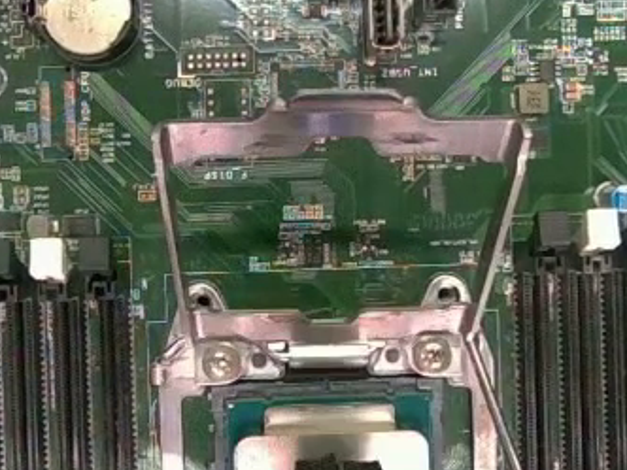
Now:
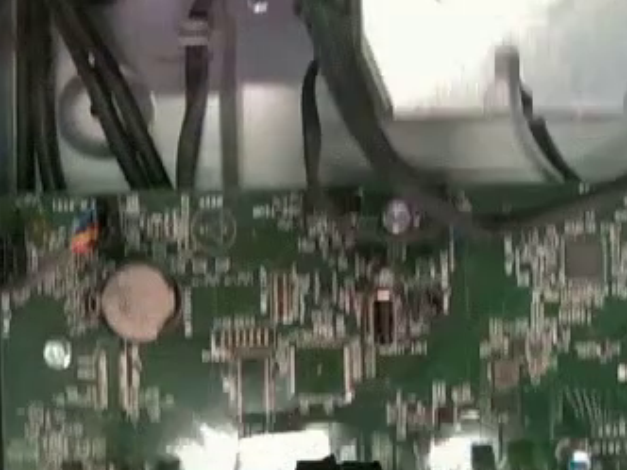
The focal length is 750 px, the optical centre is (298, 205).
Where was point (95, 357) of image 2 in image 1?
[36, 87]
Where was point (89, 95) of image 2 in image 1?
out of view
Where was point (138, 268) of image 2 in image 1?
out of view
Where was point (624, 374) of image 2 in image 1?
out of view
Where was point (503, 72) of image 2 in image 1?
out of view
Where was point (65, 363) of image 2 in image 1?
out of view
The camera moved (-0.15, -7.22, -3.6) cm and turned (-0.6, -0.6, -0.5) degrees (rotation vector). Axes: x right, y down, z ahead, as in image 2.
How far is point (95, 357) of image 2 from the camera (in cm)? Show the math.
Same point in image 1: (36, 87)
Lens distortion: small
Without the rotation = (36, 87) rotated by (0.6, 0.6, 0.5) degrees = (45, 77)
Shift in y = 77 − 357 = -280 px
Pixels from centre = 77 − 205 = -128 px
Depth = (focal length × move down − pixels from centre × move ahead) ÷ shift = (750 × (-7.22) − (-128) × (-3.6)) ÷ (-280) = (-5415 − 460.8) ÷ (-280) = -5875.8 ÷ (-280) = 21.0 cm
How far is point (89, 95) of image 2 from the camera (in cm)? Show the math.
Same point in image 1: out of view, so can't triangulate
Depth by eye ≈ 21.7 cm
